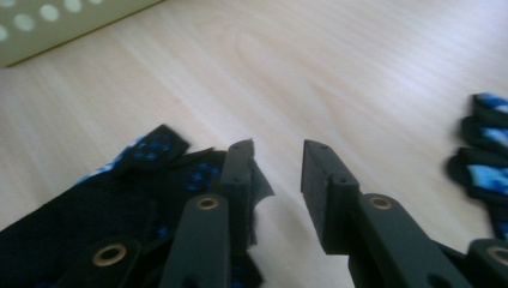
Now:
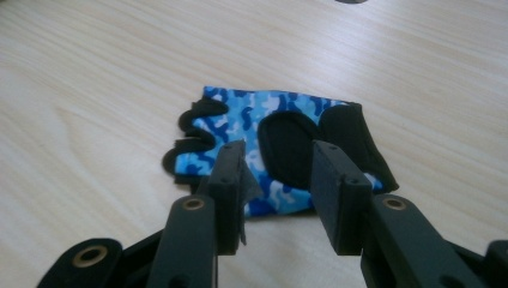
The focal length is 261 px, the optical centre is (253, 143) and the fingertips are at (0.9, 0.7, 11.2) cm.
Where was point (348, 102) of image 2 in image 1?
out of view
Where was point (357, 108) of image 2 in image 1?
out of view
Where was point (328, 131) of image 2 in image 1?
out of view
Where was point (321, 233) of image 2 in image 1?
out of view
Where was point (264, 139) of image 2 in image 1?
out of view
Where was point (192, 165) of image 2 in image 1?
[497, 180]
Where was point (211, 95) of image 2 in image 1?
[492, 105]
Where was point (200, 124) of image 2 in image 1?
[495, 135]
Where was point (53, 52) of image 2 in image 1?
[293, 26]
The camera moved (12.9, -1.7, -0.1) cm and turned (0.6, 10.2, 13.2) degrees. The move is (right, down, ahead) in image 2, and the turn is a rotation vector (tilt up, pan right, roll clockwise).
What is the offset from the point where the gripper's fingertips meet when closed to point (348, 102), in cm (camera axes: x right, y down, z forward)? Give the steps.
Same point in image 1: out of view, so can't triangulate
Depth ≈ 17.6 cm
Right of the camera = (x - centre x) * depth / focal length = (348 - 253) * 17.6 / 261 = 6.4 cm
Down from the camera = (y - centre y) * depth / focal length = (102 - 143) * 17.6 / 261 = -2.8 cm
From the fingertips = (right, down, depth) - fingertips = (6.4, -2.8, 17.6) - (0.9, 0.7, 11.2) = (5.5, -3.5, 6.4) cm
Between the fingers? no
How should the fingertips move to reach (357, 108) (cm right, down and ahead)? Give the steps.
Same point in image 1: out of view, so can't triangulate
Depth ≈ 17.2 cm
Right of the camera = (x - centre x) * depth / focal length = (357 - 253) * 17.2 / 261 = 6.9 cm
Down from the camera = (y - centre y) * depth / focal length = (108 - 143) * 17.2 / 261 = -2.3 cm
From the fingertips = (right, down, depth) - fingertips = (6.9, -2.3, 17.2) - (0.9, 0.7, 11.2) = (6.0, -3.0, 6.0) cm
Between the fingers? no
